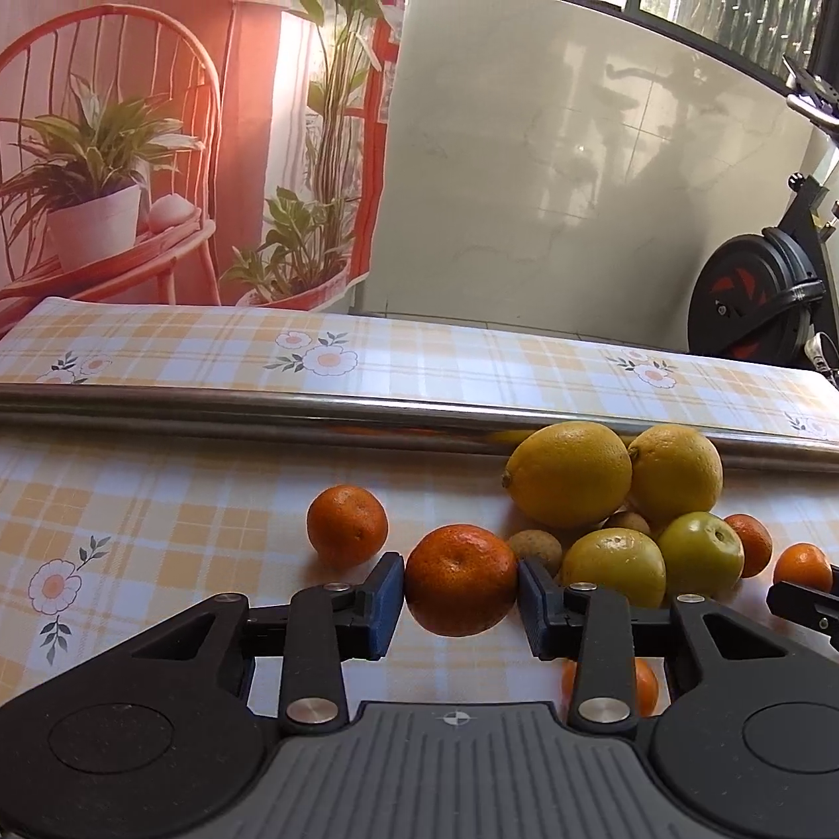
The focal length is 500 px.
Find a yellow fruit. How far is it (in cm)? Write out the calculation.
Position in the image: (567, 476)
Edge pixels: (507, 491), (629, 459)
Size in the image = √((629 - 507)² + (491 - 459)²) = 126 px
Actual size ≈ 6.2 cm
Depth = focal length × actual size / size in the image = 500 × 6.2 / 126 = 24.6 cm
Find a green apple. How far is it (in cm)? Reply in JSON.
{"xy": [700, 548], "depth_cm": 20.9}
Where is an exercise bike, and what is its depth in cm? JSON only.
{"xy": [763, 297], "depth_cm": 102.7}
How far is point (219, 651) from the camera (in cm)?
7.2
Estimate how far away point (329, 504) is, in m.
0.204
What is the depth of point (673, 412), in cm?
36.4
